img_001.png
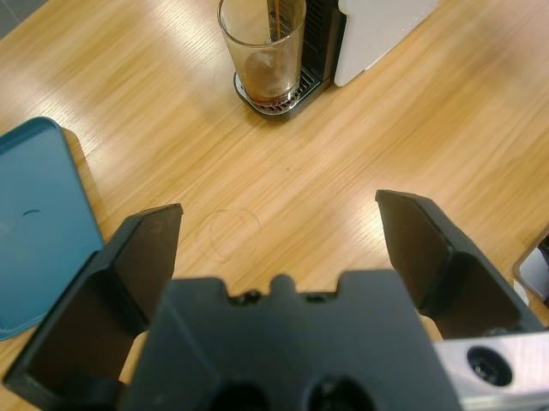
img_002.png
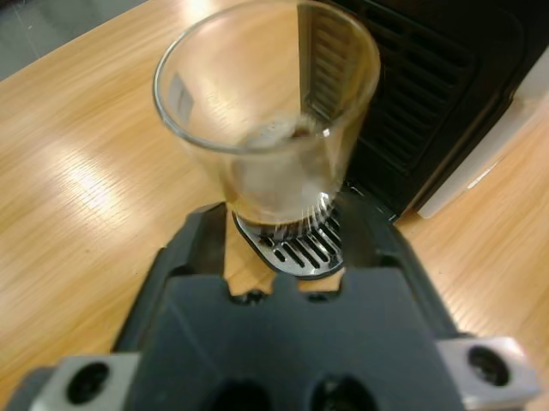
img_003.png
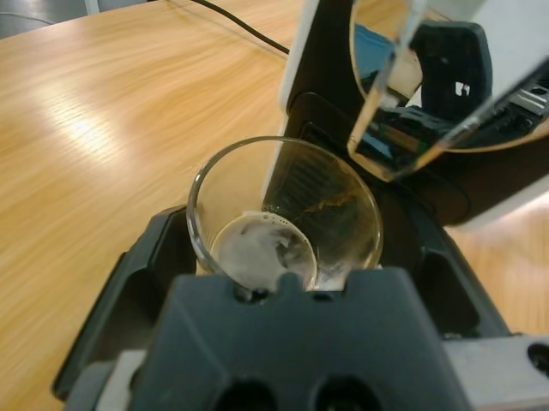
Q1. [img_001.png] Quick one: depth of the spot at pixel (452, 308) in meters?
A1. 0.08 metres

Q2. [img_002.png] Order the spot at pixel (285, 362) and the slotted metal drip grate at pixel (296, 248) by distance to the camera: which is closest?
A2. the spot at pixel (285, 362)

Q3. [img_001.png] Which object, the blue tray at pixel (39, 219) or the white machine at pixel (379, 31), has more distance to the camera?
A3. the blue tray

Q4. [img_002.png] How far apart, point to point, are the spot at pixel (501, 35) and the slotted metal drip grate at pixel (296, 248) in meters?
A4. 0.11 metres

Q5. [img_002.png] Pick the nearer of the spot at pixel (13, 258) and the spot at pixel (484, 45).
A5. the spot at pixel (484, 45)

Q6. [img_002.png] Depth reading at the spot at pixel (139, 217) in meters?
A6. 0.18 metres

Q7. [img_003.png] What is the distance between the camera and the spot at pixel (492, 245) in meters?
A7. 0.27 metres

